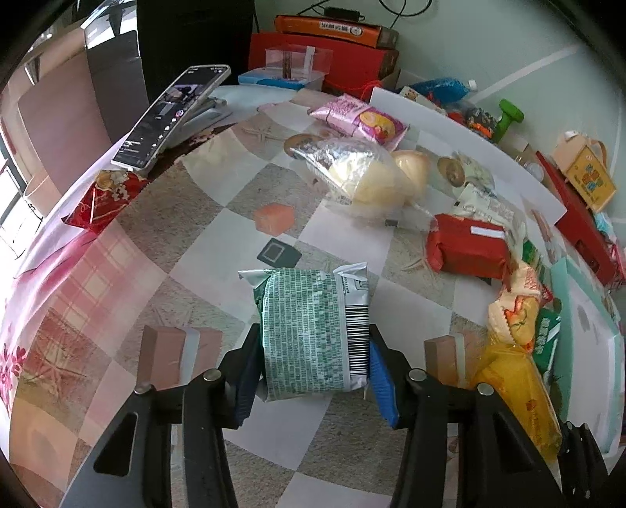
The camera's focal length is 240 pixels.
> After exchanging the positions of the green-and-white snack packet near (313, 313) and the pink packet near (346, 113), would the camera see the pink packet near (346, 113) as the nearer of the two?
Yes
> If they were exactly equal in size, which would fill more of the frame: the green-and-white snack packet near (313, 313) or the pink packet near (346, 113)?
The green-and-white snack packet
